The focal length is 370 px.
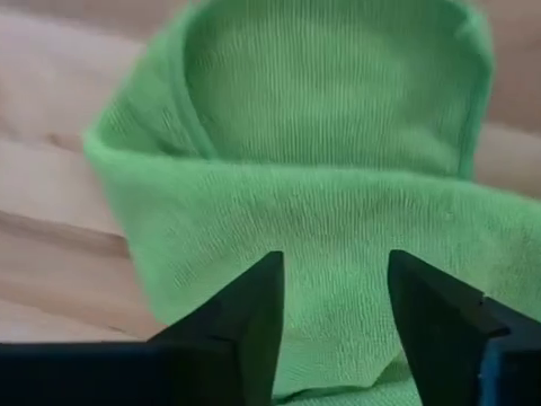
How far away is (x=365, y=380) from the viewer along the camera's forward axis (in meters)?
0.167

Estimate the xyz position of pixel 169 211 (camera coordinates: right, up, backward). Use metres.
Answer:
(-0.039, -0.003, -0.148)

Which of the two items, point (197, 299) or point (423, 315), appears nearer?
point (423, 315)

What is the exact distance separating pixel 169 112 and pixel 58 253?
0.107 meters

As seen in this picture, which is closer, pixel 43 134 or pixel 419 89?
pixel 419 89

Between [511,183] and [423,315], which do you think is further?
[511,183]

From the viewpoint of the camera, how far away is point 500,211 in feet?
0.410

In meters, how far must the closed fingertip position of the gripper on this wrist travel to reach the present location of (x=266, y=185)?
0.043

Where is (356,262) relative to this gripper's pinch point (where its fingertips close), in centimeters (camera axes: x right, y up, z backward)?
(1.4, -0.5, -3.8)

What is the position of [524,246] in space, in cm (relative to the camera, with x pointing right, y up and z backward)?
(9.7, -1.7, -13.0)

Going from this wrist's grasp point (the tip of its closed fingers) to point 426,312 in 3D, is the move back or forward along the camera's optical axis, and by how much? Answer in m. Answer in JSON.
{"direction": "back", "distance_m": 0.031}

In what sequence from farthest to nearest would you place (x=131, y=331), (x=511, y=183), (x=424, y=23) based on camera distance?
(x=131, y=331) > (x=511, y=183) > (x=424, y=23)

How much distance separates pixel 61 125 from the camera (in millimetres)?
160

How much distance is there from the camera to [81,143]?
163 millimetres

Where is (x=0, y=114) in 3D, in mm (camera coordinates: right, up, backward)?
(-111, 36, -161)

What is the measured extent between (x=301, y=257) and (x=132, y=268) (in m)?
0.094

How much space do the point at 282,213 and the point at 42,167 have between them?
11.1 centimetres

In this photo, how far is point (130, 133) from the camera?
0.468 ft

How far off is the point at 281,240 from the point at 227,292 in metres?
0.070

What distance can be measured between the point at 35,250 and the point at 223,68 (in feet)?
0.455

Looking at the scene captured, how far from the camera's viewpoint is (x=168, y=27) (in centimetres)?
13.4

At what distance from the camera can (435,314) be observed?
0.072m

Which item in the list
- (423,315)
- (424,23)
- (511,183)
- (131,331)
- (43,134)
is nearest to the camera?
(423,315)

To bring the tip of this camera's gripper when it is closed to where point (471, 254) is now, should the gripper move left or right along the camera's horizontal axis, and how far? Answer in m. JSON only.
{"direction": "right", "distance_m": 0.057}

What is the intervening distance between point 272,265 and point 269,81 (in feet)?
0.228

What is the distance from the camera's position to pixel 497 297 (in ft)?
0.467

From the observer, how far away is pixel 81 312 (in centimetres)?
21.1
